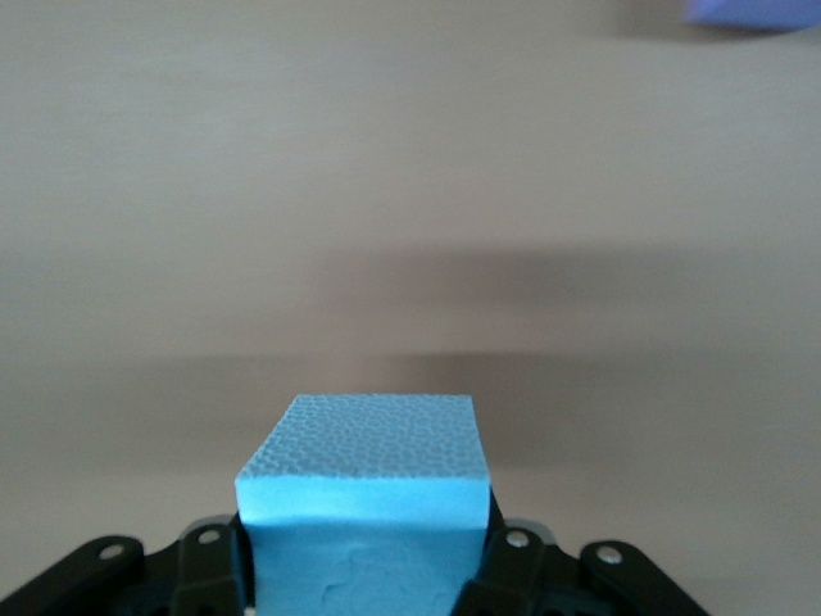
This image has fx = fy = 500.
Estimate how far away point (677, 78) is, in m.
0.244
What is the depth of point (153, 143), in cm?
24.4
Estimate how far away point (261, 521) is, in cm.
12.0
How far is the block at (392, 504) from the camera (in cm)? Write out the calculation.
True span ≈ 6.1 cm
Endpoints: (239, 504), (489, 504)
Span in the image = 489 - 239 = 250 px
Distance from the camera = focal length * true span / span in the image = 500 * 6.1 / 250 = 12.2 cm
